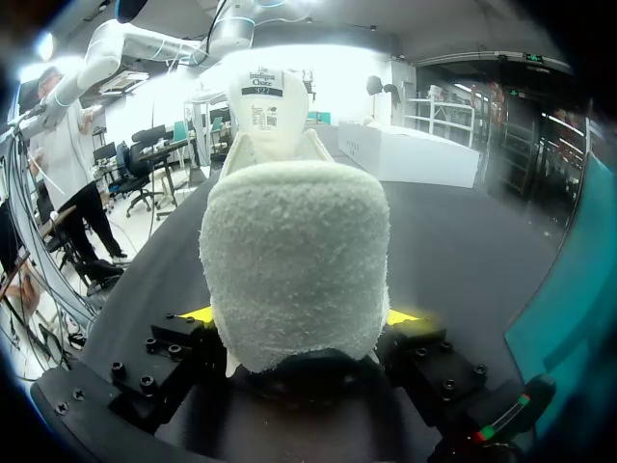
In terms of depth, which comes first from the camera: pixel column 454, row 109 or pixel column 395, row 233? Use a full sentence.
Of the two, pixel column 454, row 109 and pixel column 395, row 233, the one nearest the camera is pixel column 395, row 233.
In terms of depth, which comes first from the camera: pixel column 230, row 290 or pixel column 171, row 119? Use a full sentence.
Of the two, pixel column 230, row 290 and pixel column 171, row 119, the one nearest the camera is pixel column 230, row 290.
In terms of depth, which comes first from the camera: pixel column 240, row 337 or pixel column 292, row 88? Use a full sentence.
Of the two, pixel column 240, row 337 and pixel column 292, row 88, the one nearest the camera is pixel column 240, row 337.
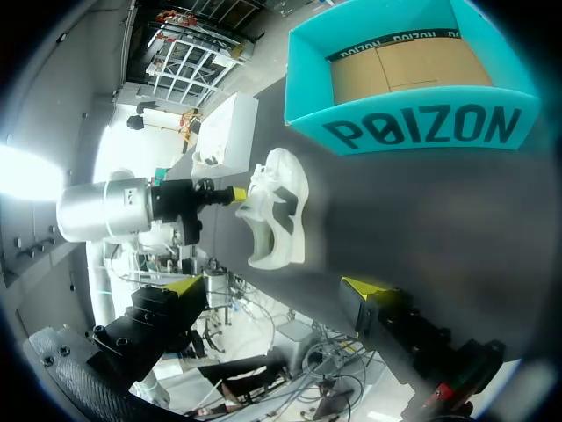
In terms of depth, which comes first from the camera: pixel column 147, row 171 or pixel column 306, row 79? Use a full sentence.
Of the two, pixel column 147, row 171 and pixel column 306, row 79, the one nearest the camera is pixel column 306, row 79.
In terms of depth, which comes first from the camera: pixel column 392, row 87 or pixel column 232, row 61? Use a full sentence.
Of the two, pixel column 392, row 87 and pixel column 232, row 61, the one nearest the camera is pixel column 392, row 87.
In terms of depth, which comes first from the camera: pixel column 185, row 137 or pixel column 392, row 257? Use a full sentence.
Of the two, pixel column 185, row 137 and pixel column 392, row 257, the one nearest the camera is pixel column 392, row 257.
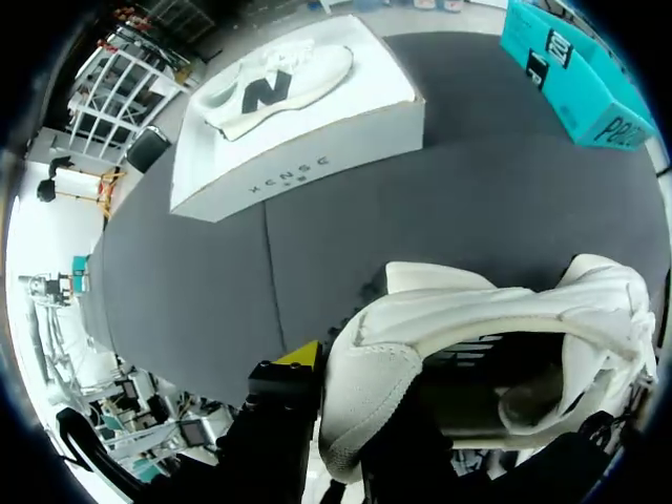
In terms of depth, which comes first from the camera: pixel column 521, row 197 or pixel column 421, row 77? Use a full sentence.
Of the two, pixel column 521, row 197 and pixel column 421, row 77, the one nearest the camera is pixel column 521, row 197.
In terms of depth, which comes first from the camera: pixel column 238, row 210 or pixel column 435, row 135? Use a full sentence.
Of the two, pixel column 238, row 210 and pixel column 435, row 135, the one nearest the camera is pixel column 435, row 135.
